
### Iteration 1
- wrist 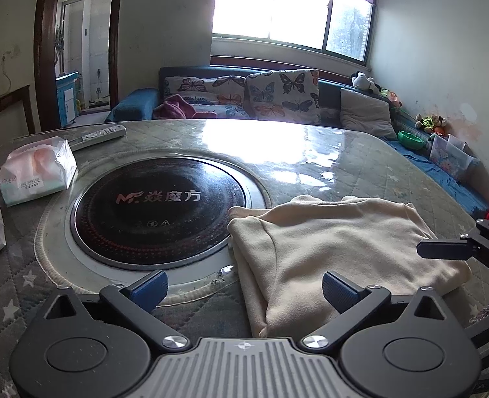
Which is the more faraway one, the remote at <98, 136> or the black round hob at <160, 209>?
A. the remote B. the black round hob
A.
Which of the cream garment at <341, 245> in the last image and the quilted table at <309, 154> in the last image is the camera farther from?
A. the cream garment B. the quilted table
B.
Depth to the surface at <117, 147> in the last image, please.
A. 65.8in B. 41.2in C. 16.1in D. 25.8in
C.

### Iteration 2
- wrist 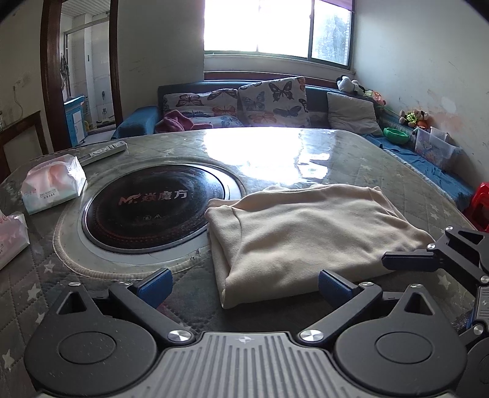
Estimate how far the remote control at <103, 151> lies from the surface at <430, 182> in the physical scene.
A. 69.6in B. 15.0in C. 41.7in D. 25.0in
A.
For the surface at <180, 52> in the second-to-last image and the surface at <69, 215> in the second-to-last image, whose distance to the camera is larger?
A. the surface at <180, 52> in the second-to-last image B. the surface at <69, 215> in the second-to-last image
A.
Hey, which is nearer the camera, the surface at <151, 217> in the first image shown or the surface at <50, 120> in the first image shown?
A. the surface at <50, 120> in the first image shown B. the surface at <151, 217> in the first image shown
B.

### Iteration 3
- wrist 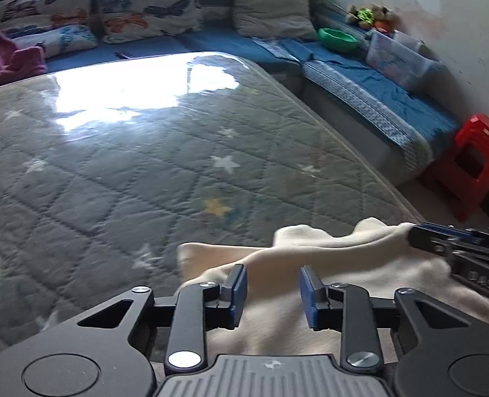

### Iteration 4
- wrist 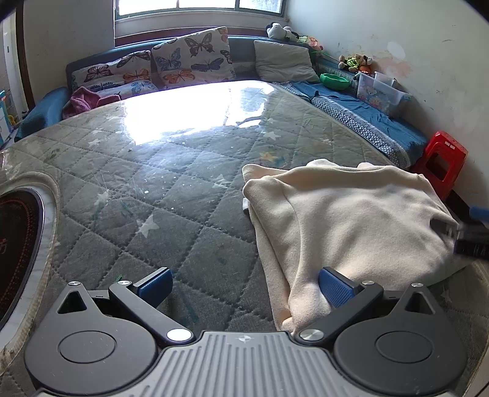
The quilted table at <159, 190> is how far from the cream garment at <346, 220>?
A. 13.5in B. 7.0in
B.
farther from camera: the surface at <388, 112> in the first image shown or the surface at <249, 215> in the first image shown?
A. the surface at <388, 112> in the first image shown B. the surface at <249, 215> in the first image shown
A.
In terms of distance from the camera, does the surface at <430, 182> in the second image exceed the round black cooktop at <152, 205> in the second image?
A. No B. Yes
B.
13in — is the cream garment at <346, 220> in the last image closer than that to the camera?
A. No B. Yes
B.
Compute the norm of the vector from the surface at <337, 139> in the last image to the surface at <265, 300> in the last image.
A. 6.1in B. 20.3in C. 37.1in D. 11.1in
D.
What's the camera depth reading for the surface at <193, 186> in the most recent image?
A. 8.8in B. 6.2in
A.
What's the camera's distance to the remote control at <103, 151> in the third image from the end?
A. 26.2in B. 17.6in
B.
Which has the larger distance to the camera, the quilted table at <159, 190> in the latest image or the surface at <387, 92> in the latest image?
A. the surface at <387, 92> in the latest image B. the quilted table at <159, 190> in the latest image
A.
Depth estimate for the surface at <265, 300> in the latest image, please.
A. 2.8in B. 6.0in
B.
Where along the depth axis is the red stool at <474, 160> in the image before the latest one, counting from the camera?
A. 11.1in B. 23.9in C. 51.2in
C.
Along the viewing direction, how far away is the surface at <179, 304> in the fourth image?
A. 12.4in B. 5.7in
B.
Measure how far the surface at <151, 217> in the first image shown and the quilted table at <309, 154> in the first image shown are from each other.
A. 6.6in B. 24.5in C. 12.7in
C.
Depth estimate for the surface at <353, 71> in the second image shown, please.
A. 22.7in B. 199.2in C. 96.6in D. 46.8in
C.
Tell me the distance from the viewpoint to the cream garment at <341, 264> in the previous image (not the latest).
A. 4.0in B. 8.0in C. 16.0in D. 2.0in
B.
